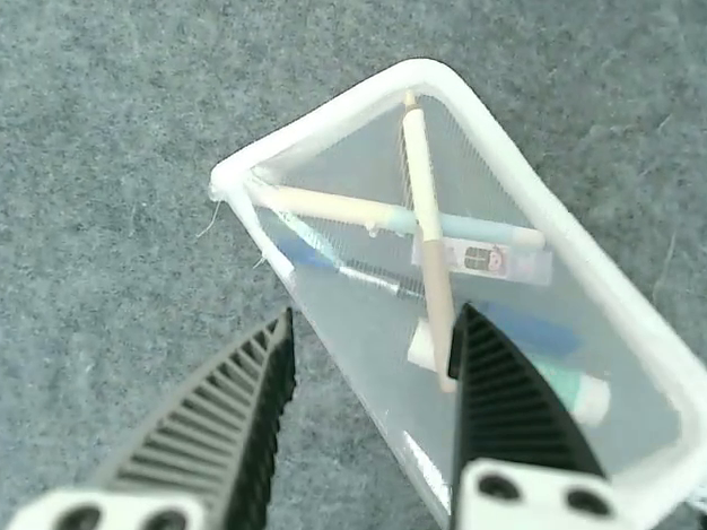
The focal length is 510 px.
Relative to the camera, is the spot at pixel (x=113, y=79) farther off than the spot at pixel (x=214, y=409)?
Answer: yes
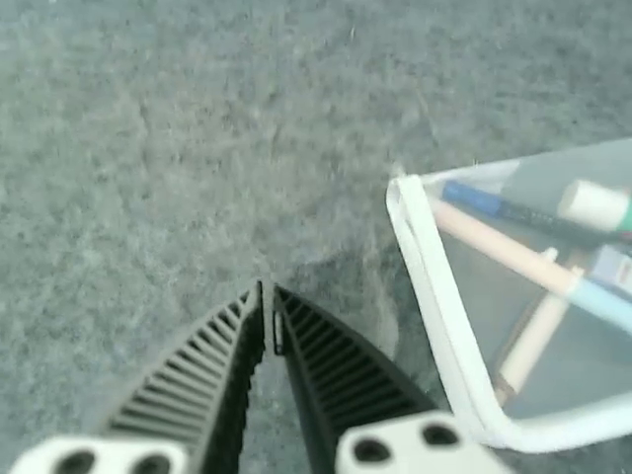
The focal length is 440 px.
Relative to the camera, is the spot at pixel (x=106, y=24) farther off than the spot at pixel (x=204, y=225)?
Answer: yes
